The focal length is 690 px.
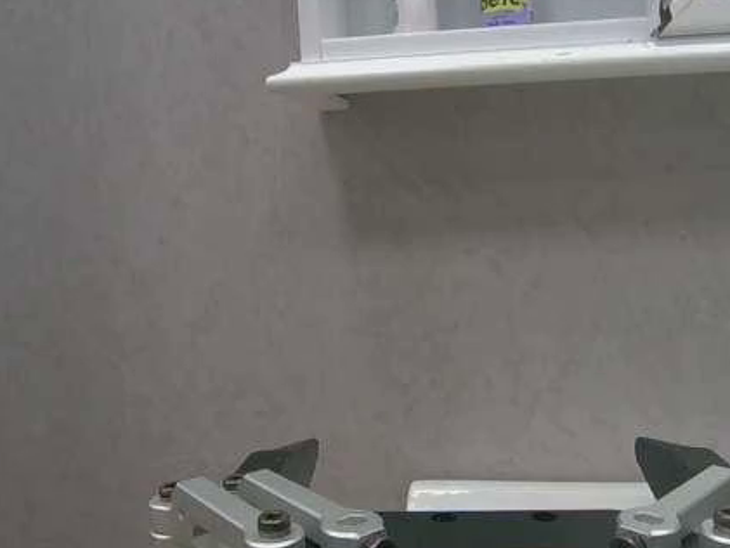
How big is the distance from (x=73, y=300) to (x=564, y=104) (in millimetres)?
539

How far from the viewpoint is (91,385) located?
2.494ft

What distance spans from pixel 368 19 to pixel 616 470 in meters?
0.487

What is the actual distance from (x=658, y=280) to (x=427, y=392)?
0.245 metres

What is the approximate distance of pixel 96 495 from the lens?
30.51 inches

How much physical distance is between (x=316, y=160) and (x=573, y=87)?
0.835 feet

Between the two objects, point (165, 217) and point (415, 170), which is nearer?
point (415, 170)

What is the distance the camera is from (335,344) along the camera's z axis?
0.687m

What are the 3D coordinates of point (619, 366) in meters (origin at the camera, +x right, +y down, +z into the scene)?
(0.241, 0.088, 0.620)

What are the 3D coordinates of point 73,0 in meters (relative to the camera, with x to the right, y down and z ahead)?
(-0.286, -0.270, 0.717)

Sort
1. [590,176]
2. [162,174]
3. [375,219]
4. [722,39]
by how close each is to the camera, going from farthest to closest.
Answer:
[162,174]
[375,219]
[590,176]
[722,39]

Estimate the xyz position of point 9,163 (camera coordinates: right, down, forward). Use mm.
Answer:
(-366, -114, 754)

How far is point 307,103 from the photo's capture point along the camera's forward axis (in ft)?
2.189

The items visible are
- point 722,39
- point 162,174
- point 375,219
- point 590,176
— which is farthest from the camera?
point 162,174

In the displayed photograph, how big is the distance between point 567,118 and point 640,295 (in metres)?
0.176

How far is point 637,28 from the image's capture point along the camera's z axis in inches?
19.37

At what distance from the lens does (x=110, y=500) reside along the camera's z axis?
2.532ft

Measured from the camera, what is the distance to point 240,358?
2.345ft

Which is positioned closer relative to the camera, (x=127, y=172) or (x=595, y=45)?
(x=595, y=45)

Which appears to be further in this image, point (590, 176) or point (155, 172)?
point (155, 172)

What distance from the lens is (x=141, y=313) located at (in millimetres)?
736

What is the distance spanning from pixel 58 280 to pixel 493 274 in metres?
0.457

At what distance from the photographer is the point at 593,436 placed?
2.077 feet
